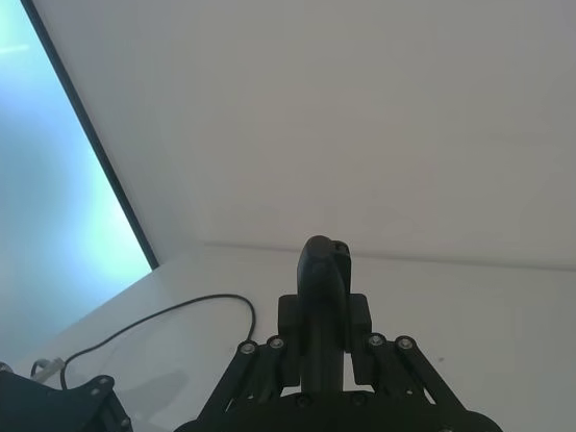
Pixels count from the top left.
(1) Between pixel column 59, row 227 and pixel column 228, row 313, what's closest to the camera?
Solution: Pixel column 228, row 313.
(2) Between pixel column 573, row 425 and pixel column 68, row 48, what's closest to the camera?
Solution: Pixel column 573, row 425.
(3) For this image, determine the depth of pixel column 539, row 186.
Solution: 459 millimetres.
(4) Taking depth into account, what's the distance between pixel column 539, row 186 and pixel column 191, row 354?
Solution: 467 millimetres.
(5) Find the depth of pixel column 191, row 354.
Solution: 524 millimetres.
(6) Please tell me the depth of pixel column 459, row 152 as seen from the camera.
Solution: 486 millimetres.
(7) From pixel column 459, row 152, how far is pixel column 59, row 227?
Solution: 827 millimetres.
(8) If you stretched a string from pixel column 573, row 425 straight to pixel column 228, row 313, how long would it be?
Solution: 411 millimetres.
